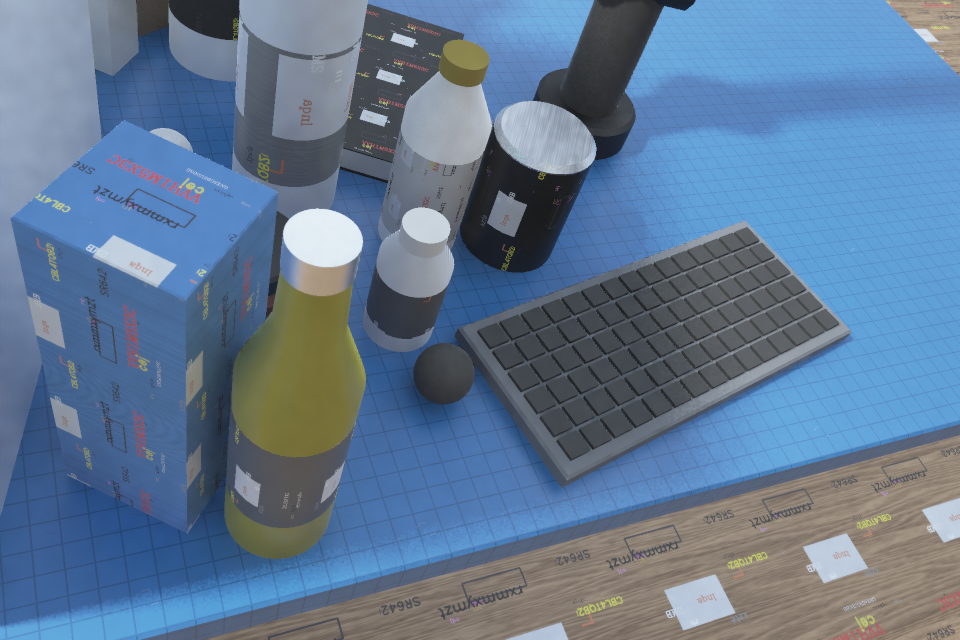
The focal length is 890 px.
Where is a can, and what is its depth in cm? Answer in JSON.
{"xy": [526, 185], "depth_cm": 60.1}
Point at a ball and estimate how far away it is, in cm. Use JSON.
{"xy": [443, 373], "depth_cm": 55.5}
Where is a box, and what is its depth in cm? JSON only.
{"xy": [146, 313], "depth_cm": 35.0}
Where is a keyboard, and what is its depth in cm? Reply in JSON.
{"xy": [647, 347], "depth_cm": 63.8}
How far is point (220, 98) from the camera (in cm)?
71.3
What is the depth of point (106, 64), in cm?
69.0
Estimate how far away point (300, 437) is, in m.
0.394
